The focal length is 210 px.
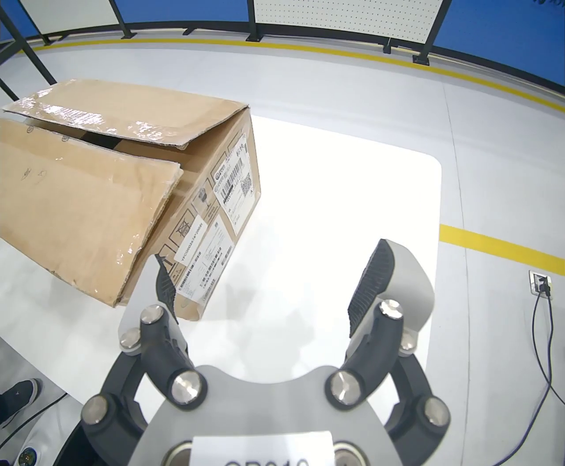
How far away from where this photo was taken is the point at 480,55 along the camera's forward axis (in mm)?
1459

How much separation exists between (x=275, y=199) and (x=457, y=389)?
0.927 meters

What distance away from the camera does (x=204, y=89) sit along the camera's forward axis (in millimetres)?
1604

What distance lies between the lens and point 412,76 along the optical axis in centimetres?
156.7

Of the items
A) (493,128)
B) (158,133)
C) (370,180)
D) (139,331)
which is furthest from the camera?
(493,128)

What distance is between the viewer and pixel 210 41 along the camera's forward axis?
194.8 cm

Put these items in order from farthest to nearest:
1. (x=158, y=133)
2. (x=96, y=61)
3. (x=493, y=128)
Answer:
(x=96, y=61), (x=493, y=128), (x=158, y=133)

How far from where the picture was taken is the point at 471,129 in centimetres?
130.3

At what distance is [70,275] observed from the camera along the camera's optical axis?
0.526ft

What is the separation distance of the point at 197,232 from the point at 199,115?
12.7 cm

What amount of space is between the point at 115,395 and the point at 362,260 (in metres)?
0.316

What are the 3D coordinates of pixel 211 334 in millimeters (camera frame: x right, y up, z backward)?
(-86, -136, -289)

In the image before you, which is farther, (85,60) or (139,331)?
(85,60)

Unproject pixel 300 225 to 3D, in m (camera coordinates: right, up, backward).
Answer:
(0.041, 0.011, -0.353)

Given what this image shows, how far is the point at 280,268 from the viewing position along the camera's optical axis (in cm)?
32.4

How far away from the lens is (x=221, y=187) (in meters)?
0.247

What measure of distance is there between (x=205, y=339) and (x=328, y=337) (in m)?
0.163

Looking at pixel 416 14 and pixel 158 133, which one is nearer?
pixel 158 133

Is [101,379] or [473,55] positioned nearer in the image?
[101,379]

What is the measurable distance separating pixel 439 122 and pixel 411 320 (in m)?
1.823

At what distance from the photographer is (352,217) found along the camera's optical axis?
0.357 metres

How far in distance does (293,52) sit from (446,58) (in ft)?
4.294

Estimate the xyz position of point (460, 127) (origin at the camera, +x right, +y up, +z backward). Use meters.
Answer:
(1.226, 0.709, -1.316)
